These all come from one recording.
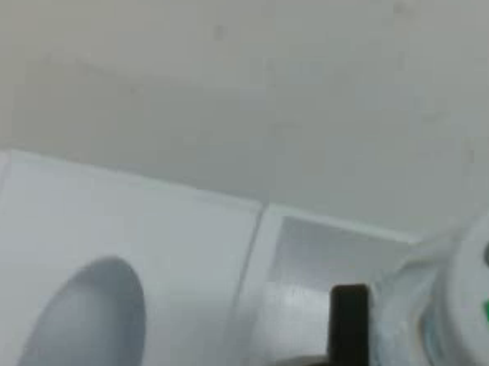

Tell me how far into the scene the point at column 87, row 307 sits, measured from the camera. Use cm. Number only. 35.2
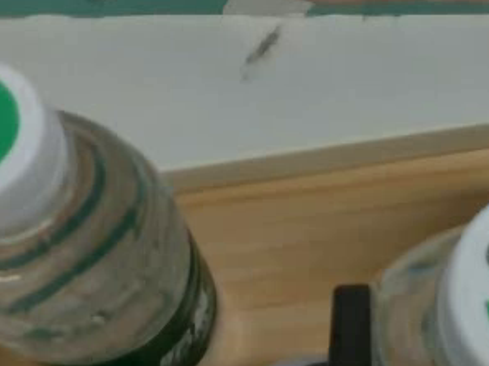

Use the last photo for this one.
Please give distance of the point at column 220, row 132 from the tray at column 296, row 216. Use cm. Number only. 5.0
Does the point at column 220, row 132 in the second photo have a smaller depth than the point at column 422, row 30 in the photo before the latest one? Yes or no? Yes.
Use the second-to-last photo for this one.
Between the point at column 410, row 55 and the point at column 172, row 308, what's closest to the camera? point at column 172, row 308
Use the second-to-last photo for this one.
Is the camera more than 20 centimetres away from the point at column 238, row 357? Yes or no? Yes.
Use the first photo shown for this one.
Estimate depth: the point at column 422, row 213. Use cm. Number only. 43.4
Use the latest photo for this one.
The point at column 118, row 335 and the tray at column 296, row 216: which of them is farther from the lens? tray at column 296, row 216
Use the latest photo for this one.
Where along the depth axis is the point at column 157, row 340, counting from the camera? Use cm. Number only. 27.5
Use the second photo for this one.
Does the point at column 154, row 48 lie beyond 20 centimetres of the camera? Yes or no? Yes.
